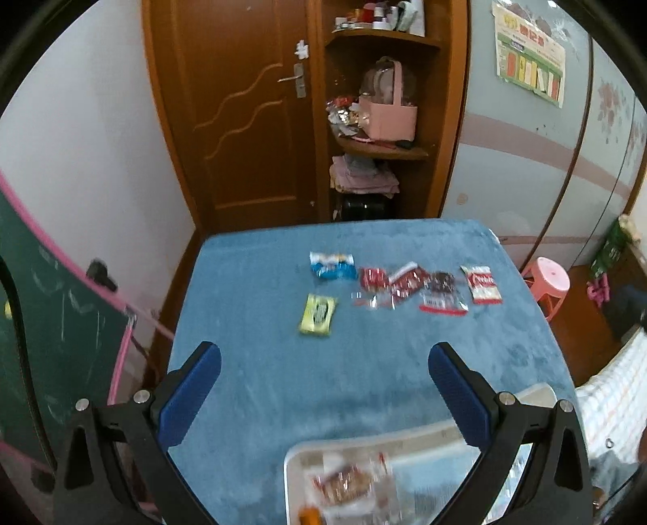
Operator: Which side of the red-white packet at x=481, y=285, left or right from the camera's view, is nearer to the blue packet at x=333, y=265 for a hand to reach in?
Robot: left
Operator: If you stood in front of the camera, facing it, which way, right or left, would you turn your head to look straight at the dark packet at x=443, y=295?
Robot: left
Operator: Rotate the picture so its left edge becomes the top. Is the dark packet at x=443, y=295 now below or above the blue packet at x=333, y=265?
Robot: below
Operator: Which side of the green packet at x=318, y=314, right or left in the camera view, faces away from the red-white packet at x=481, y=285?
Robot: left
